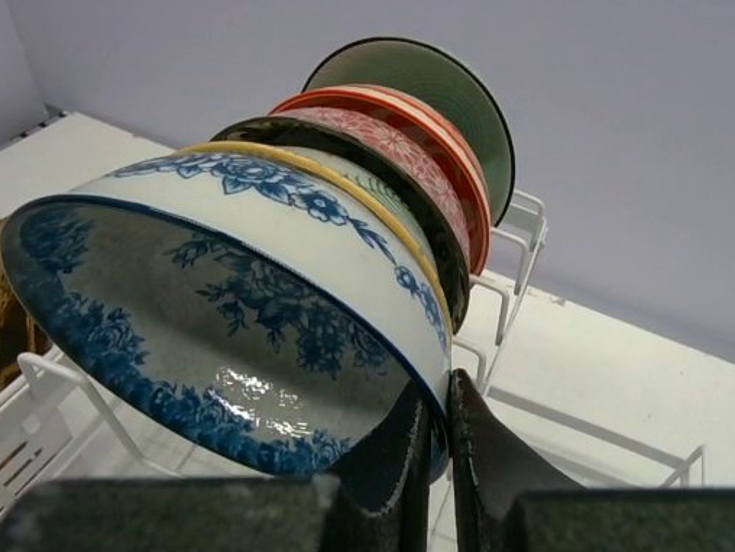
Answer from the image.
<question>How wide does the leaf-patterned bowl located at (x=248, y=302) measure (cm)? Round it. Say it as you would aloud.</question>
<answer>Eleven centimetres.</answer>
